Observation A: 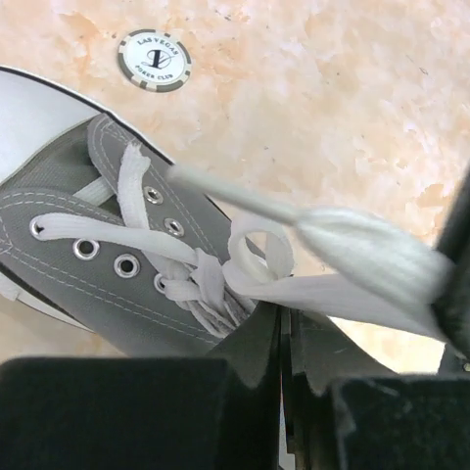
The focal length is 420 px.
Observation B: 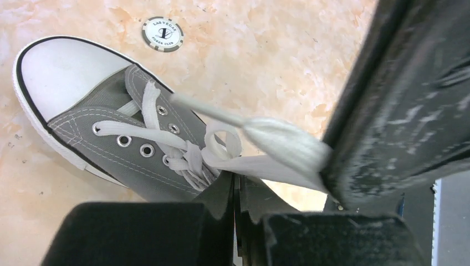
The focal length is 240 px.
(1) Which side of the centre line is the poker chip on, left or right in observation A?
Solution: left
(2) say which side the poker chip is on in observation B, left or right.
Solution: left
